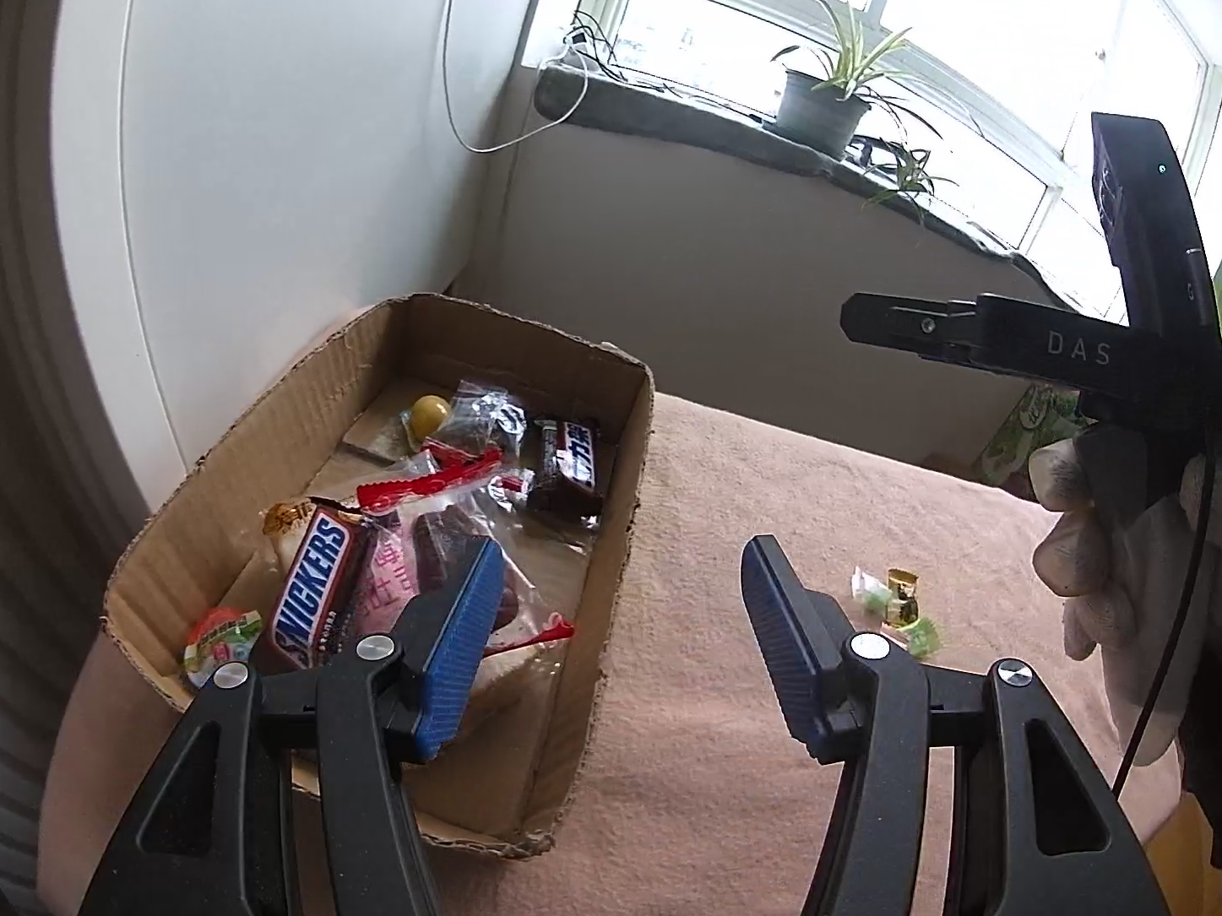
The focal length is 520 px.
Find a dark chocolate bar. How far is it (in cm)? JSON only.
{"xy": [569, 463], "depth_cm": 26.9}
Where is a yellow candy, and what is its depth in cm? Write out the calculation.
Position in the image: (430, 410)
Edges: (409, 438), (440, 395)
Size in the image = sqrt((440 - 409)**2 + (438 - 395)**2) = 53 px
Physical size ~ 2.9 cm
Depth = focal length * physical size / size in the image = 520 * 2.9 / 53 = 28.5 cm
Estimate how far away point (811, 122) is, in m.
0.674
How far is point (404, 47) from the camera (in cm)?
30.9
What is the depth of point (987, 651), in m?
0.272
